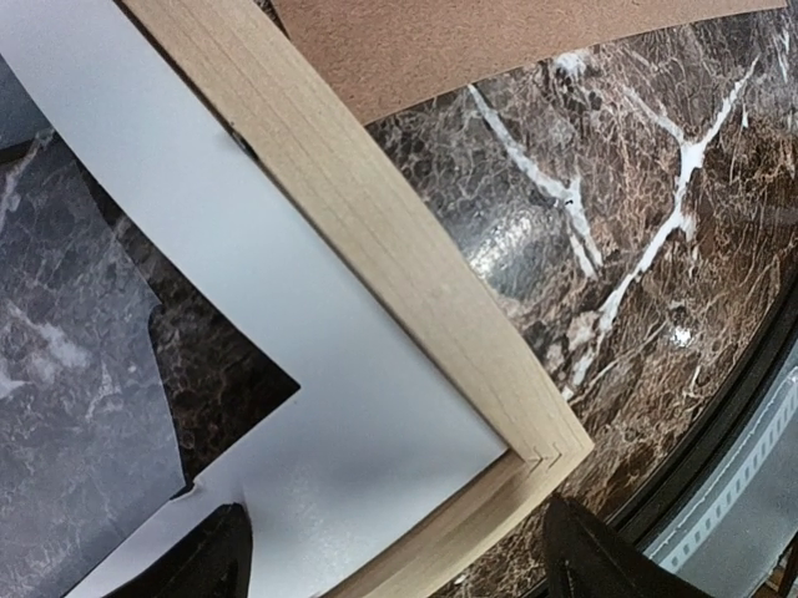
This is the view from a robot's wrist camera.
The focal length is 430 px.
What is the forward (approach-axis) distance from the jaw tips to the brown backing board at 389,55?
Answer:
1.8 in
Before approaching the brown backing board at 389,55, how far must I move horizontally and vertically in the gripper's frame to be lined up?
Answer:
left: 0.1 in; up: 4.1 in
